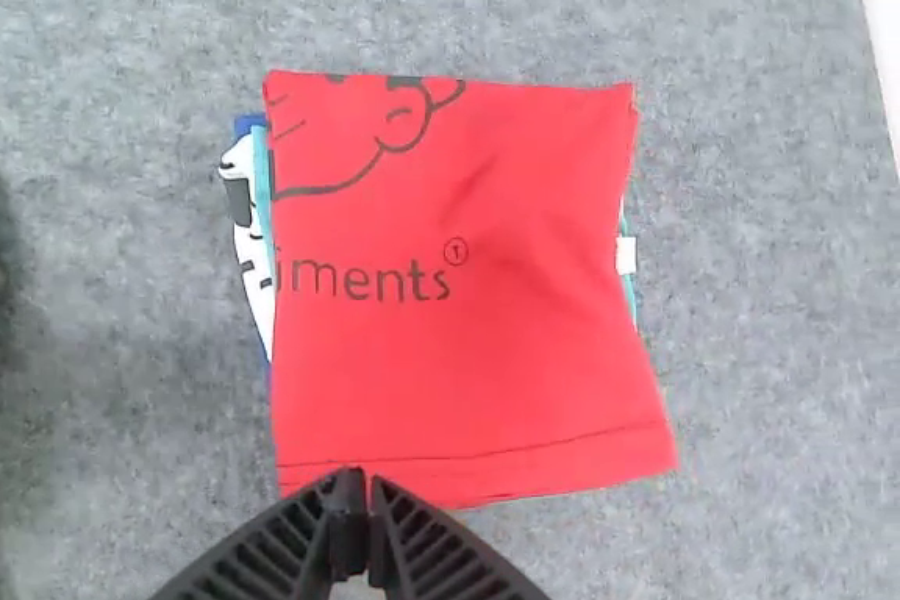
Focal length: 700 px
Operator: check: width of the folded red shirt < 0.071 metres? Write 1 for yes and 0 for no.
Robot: 0
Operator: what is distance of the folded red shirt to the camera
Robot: about 0.276 metres
